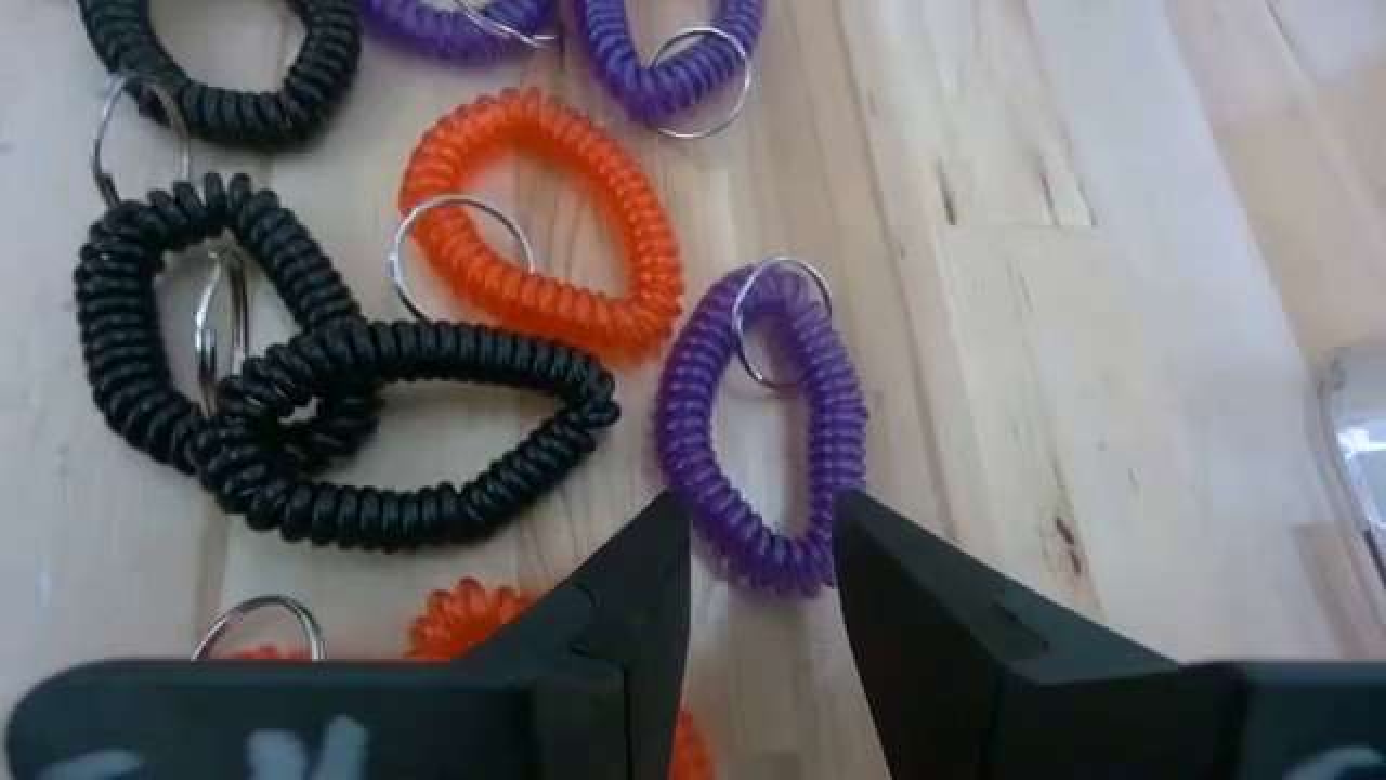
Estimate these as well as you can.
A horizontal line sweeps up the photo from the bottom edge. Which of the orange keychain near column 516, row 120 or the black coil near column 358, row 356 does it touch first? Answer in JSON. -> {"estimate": "the black coil"}
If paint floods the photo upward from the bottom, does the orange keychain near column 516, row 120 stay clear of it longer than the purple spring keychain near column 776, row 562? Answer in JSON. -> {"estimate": "yes"}
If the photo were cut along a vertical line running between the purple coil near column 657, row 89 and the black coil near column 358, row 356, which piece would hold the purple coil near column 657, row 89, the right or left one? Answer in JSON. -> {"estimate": "right"}
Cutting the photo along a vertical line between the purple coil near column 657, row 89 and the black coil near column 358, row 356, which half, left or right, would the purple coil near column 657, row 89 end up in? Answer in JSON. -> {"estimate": "right"}
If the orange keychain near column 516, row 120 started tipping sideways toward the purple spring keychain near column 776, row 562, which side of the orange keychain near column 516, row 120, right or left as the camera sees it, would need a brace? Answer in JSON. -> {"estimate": "right"}
